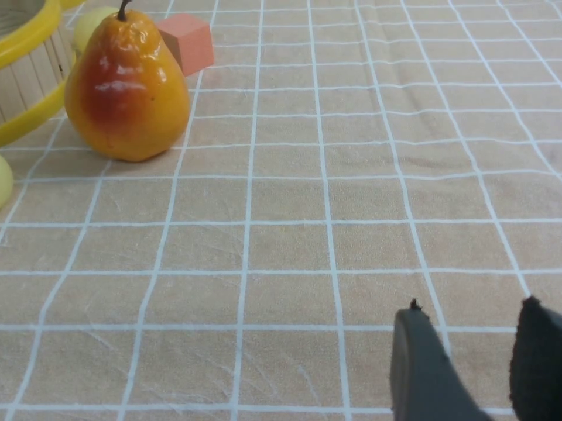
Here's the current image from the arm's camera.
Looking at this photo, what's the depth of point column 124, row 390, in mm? In camera coordinates, point column 124, row 390 has a depth of 223 millimeters.
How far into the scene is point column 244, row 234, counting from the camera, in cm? Measured from the camera, point column 244, row 234 is 29.7 centimeters away.
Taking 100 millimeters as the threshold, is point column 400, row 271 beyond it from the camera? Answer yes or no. yes
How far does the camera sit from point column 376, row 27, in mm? The distance from the camera to point column 376, row 27 is 510 millimeters.
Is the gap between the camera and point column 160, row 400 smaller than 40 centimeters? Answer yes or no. yes
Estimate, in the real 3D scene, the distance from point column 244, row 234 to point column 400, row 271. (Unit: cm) Straight-line distance, point column 244, row 234 to point column 400, row 271: 8.6 centimeters.
